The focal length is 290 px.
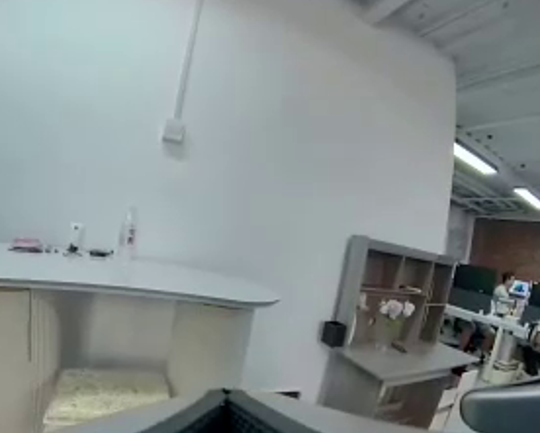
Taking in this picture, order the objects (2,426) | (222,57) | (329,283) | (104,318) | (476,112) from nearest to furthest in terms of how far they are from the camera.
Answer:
(2,426) < (104,318) < (222,57) < (329,283) < (476,112)

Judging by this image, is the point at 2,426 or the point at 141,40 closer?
the point at 2,426

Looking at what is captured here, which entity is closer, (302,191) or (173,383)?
(173,383)

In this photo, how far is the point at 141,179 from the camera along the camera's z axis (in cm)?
115.3

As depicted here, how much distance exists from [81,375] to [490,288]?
13.582ft

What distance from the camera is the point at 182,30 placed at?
48.41 inches

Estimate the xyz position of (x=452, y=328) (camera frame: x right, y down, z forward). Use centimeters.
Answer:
(268.7, 153.3, 385.8)

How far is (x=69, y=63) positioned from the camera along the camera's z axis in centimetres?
101.5

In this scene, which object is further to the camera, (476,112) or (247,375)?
(476,112)

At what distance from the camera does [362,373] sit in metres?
1.327

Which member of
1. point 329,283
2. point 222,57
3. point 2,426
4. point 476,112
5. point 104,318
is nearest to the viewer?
point 2,426

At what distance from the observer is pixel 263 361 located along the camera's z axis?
1403 mm

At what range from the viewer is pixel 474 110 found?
2.724 m

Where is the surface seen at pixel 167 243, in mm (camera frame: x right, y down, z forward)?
(-433, 113, 1195)

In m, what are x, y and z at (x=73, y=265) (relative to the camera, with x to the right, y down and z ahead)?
(-0.615, 0.146, 0.794)

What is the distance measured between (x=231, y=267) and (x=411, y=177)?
128.9 cm

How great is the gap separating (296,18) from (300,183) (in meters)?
0.908

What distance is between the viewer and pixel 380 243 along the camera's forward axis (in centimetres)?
152.2

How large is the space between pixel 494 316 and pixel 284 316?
3123 millimetres

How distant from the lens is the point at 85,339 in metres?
1.047

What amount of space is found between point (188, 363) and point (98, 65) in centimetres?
123.8

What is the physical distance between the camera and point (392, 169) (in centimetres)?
176.6

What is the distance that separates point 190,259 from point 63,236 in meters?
0.545
